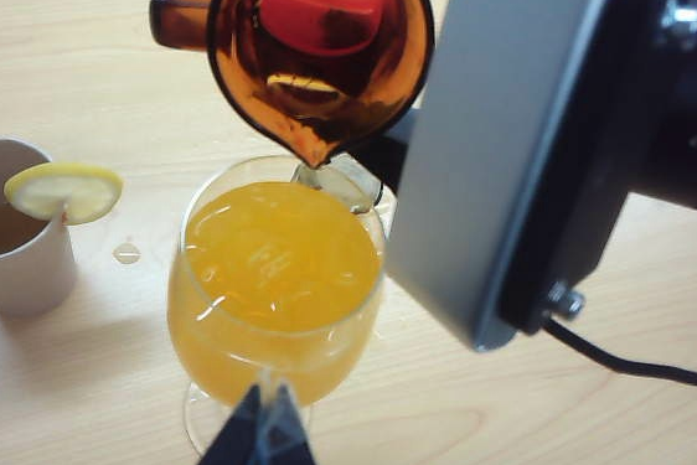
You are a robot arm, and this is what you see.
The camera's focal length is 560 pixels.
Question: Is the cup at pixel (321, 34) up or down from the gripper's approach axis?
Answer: Up.

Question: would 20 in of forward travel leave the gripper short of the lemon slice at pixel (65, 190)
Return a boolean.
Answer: False

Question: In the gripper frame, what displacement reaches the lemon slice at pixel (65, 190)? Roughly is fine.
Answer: Left by 12 cm, then down by 6 cm, then forward by 18 cm.

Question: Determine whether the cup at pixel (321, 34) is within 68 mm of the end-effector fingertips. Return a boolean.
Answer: False

